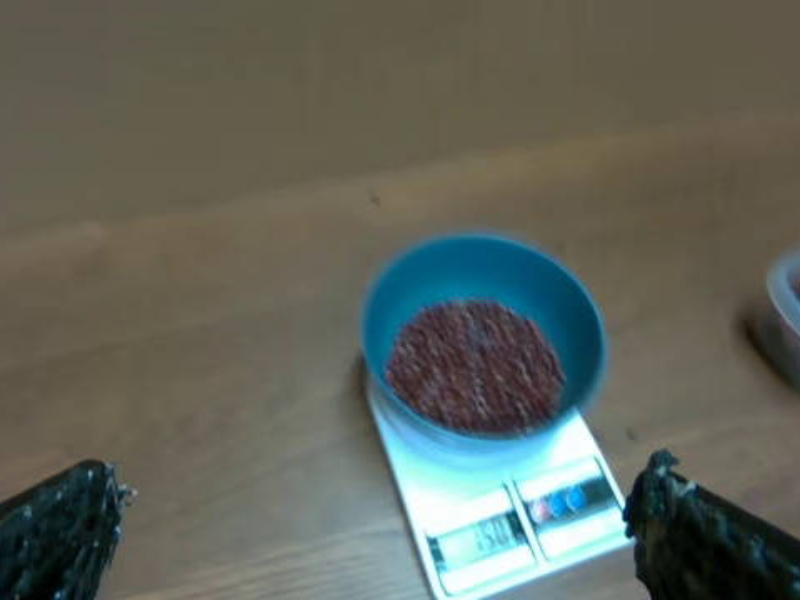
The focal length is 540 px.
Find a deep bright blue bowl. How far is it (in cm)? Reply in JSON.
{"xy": [474, 265], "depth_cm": 44.0}
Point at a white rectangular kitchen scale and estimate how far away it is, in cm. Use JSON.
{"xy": [510, 502], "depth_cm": 38.8}
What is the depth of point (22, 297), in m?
0.511
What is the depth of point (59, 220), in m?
0.565
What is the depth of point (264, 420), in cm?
44.3
